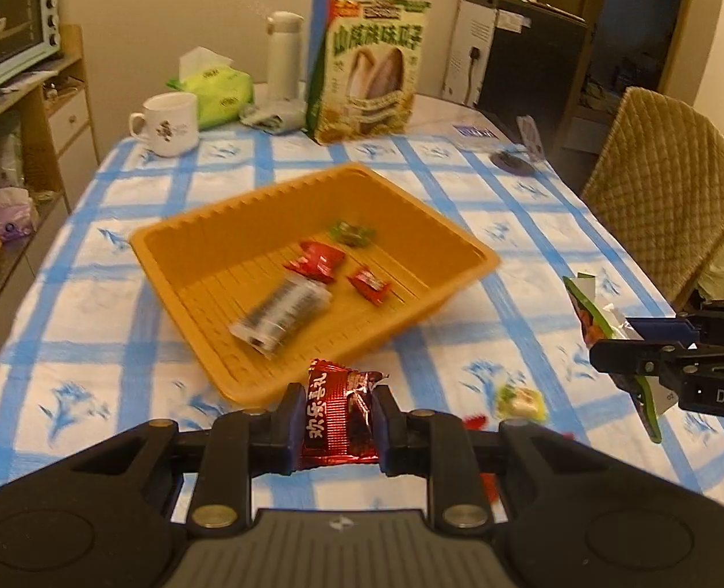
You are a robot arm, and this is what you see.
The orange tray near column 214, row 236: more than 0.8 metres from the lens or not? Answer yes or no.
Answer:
No.
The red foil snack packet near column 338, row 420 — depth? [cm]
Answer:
About 13.6 centimetres.
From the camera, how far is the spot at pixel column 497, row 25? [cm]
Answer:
About 91.3 centimetres.
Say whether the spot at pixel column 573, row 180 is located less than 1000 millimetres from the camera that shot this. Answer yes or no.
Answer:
No.
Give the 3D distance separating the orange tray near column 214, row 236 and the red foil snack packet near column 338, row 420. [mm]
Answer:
About 305 millimetres.
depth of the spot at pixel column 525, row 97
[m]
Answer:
About 1.058 metres.
